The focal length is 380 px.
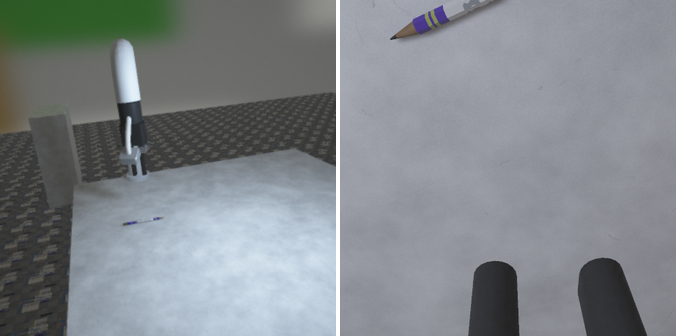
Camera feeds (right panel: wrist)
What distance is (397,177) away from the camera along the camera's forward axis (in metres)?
0.236

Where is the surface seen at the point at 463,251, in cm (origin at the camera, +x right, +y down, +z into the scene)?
(-3.1, 5.7, 26.5)

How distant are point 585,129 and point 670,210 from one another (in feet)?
0.269

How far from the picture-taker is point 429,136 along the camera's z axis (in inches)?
8.71

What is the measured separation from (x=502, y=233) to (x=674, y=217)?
11.3 cm

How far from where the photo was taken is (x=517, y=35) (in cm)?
19.2

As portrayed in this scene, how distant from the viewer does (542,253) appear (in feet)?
0.867

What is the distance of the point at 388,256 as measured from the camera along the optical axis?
0.269 metres

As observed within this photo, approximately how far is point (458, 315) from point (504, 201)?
0.114 meters

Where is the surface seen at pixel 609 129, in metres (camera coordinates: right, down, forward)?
(0.057, -0.022, 0.216)

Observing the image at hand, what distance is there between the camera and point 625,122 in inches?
8.41

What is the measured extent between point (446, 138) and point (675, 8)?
136 mm

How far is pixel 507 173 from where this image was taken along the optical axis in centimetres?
23.3

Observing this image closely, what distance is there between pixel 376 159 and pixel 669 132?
171 mm

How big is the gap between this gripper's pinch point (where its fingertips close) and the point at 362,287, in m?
0.221

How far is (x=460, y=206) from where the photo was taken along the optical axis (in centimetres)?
24.6

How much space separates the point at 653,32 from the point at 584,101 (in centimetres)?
4.7

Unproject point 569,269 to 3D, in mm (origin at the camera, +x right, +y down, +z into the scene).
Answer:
(44, 72, 271)

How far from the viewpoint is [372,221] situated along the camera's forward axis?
254mm
